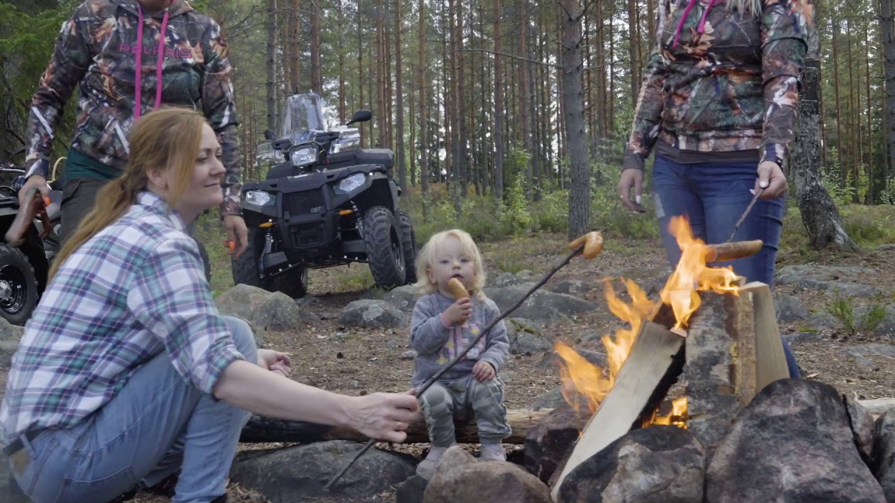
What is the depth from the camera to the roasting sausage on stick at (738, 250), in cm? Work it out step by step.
Edge pixels: (707, 254), (762, 246)
Physical span across the view ≈ 18.9 cm
Span in the image = √((762 - 707)² + (254 - 246)²) = 56 px
Focal length ≈ 820 px
Depth = focal length · physical span / span in the image = 820 · 18.9 / 56 = 276.7 cm
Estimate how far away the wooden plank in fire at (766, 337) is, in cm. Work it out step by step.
Edge pixels: (759, 282), (772, 382)
Physical span across the view ≈ 34.0 cm
Span in the image = √((772 - 759)² + (382 - 282)²) = 101 px
Depth = focal length · physical span / span in the image = 820 · 34.0 / 101 = 276.0 cm
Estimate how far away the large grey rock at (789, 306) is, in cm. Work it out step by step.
Edge pixels: (775, 309), (808, 309)
Physical span across the view ≈ 27.6 cm
Span in the image = 808 - 775 = 33 px
Depth = focal length · physical span / span in the image = 820 · 27.6 / 33 = 685.8 cm
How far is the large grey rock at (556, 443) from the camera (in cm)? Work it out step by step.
Edge pixels: (573, 409), (528, 470)
Physical span across the view ≈ 28.7 cm
Span in the image = √((573 - 528)² + (470 - 409)²) = 76 px
Depth = focal length · physical span / span in the image = 820 · 28.7 / 76 = 309.7 cm
